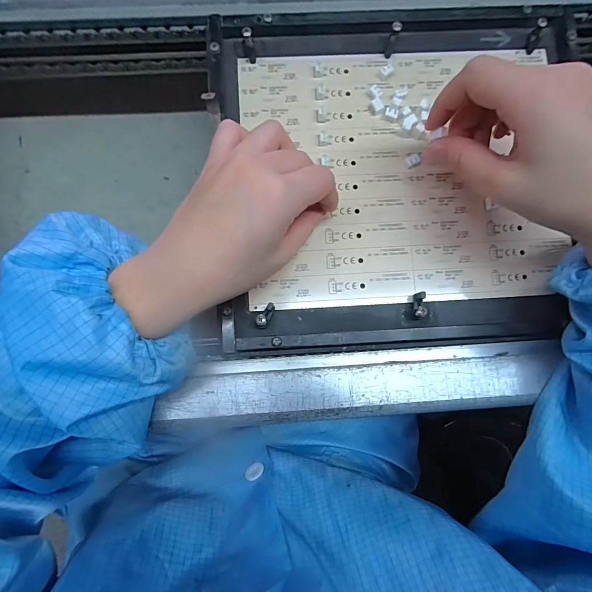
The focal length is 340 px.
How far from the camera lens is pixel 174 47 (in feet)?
1.04

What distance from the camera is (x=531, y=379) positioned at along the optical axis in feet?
0.80

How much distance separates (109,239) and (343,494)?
0.27m

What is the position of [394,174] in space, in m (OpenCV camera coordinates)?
(0.080, -0.095, 0.282)

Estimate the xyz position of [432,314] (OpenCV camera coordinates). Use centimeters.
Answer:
(10.8, 1.6, 26.5)

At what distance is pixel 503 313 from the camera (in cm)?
26.2

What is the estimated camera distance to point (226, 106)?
289 millimetres

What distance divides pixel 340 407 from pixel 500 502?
0.481ft

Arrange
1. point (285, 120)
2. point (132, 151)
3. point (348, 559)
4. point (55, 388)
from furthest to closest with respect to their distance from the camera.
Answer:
point (132, 151) > point (285, 120) > point (348, 559) > point (55, 388)

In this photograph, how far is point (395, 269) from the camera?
27.0 cm

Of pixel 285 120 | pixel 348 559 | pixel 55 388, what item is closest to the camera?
pixel 55 388

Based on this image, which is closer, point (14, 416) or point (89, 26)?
point (14, 416)

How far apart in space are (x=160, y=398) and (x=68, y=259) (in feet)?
0.36

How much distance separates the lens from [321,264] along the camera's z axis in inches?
10.60

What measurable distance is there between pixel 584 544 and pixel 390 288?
209 millimetres

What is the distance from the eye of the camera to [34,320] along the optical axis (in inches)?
6.53

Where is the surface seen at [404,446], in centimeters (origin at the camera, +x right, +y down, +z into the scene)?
(16.1, 22.5, 47.5)

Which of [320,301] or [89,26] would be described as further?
[89,26]

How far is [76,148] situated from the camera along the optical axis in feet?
1.29

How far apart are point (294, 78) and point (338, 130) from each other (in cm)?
5.7

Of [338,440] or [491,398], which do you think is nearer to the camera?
[491,398]

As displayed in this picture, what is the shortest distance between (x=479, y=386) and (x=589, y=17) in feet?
1.11

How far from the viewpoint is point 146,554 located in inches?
8.92
